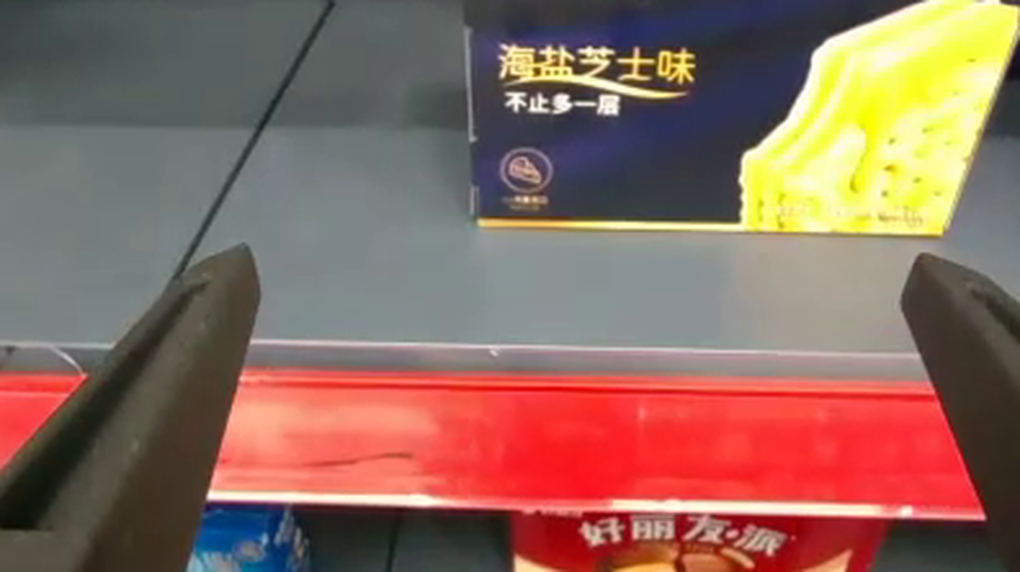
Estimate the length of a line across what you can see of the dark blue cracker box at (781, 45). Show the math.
Actual span ≈ 16.0 cm
Edges: (464, 37), (1012, 51)
Apparent span = √((1012 − 464)² + (51 − 37)²) = 548 px
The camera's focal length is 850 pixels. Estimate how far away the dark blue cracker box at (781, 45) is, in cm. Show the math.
Depth = focal length × actual span ÷ apparent span = 850 × 16.0 ÷ 548 = 24.8 cm
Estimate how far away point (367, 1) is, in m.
0.450
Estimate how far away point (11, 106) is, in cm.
37.1
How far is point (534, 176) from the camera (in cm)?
27.9
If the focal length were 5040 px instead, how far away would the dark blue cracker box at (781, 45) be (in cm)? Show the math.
Depth = focal length × actual span ÷ apparent span = 5040 × 16.0 ÷ 548 = 147.2 cm
